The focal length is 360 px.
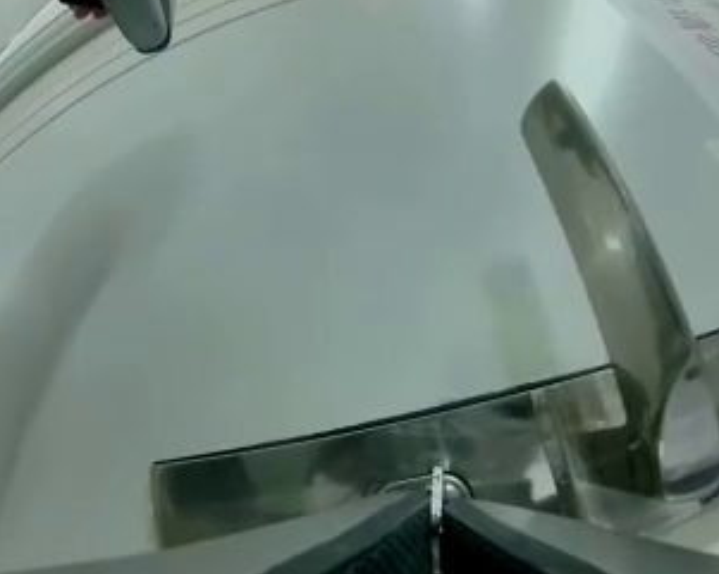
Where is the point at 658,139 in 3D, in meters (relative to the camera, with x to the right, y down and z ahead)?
(0.178, -0.098, 0.167)

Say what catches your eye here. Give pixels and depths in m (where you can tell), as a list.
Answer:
- brushed-steel lock plate (287, 474): 0.144 m
- small thin metal key (438, 486)

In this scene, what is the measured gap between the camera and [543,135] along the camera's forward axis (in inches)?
4.27

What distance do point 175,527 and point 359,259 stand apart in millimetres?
159

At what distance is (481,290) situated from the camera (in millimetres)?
158

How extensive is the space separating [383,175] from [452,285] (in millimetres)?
80

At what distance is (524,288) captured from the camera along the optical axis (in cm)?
15.3

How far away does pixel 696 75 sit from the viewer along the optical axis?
7.19 inches

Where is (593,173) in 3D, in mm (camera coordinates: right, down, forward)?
(68, -36, 90)

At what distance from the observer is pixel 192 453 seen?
6.49 inches

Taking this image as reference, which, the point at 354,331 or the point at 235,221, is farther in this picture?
the point at 235,221

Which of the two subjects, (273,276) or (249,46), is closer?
(273,276)

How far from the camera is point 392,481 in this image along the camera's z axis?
12.9 cm

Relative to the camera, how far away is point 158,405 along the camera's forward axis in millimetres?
181

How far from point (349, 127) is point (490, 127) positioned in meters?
0.089

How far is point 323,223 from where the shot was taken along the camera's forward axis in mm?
199

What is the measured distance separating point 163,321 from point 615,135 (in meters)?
0.288

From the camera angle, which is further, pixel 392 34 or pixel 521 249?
pixel 392 34
